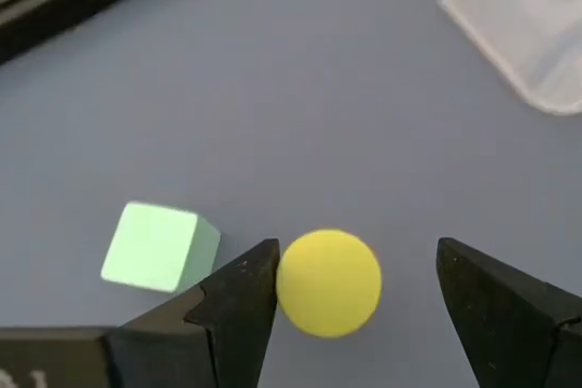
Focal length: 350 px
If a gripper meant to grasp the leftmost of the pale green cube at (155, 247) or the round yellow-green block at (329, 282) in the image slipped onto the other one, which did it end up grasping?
The round yellow-green block
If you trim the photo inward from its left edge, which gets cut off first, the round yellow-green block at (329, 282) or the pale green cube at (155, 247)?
The pale green cube
